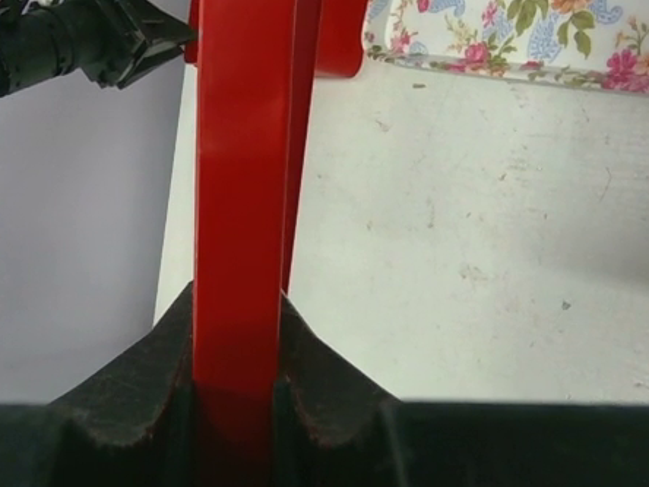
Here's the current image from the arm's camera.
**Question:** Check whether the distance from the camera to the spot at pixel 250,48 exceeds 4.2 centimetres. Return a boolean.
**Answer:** True

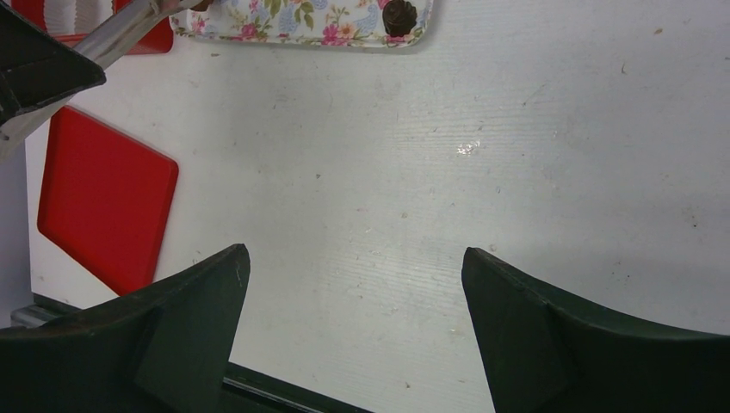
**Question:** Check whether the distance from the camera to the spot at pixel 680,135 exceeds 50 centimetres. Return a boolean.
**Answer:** False

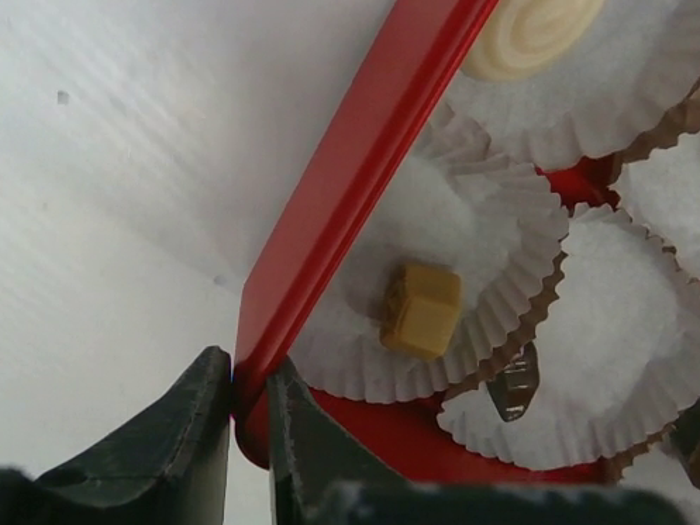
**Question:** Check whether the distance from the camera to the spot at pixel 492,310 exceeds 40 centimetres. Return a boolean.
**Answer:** False

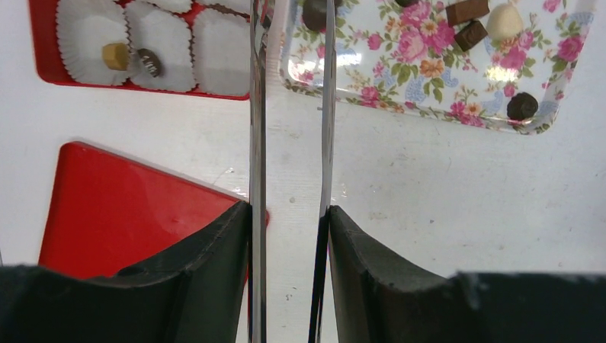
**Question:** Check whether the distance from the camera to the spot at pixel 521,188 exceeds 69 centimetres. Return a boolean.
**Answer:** False

